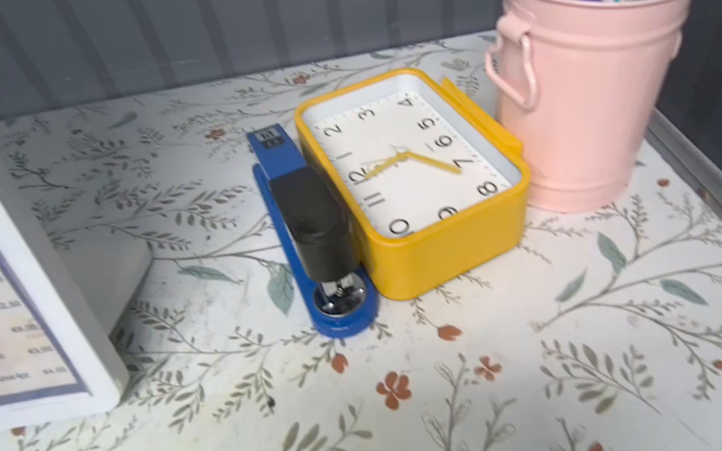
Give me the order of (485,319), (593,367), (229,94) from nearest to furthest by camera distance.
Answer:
(593,367) → (485,319) → (229,94)

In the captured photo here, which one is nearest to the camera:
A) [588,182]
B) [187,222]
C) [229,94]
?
[588,182]

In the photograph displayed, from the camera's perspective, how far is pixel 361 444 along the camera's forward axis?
195mm

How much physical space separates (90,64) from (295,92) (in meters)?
0.211

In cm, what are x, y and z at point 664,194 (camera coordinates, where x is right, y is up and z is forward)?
(20.0, 1.9, 27.3)

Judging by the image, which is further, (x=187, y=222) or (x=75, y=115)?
(x=75, y=115)

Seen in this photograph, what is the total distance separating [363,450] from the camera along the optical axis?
0.193 m

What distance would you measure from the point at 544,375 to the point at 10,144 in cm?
44.7

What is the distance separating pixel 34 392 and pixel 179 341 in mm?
63

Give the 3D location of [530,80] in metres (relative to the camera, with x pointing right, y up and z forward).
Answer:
(0.091, 0.071, 0.233)

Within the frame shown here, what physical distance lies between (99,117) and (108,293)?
0.210 metres

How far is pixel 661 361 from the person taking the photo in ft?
0.647

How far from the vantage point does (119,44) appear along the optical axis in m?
0.469

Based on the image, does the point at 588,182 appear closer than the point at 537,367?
No

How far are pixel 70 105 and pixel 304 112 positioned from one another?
0.856ft

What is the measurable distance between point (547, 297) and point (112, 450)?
0.223 m

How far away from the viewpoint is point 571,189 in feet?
0.861

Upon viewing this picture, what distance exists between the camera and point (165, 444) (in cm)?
21.1

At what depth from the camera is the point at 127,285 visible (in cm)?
28.1

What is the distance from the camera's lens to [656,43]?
0.217 m

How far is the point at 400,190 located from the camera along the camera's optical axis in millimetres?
262

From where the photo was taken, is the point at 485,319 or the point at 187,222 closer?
the point at 485,319

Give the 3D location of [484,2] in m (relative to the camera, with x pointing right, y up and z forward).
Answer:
(0.133, 0.216, 0.472)
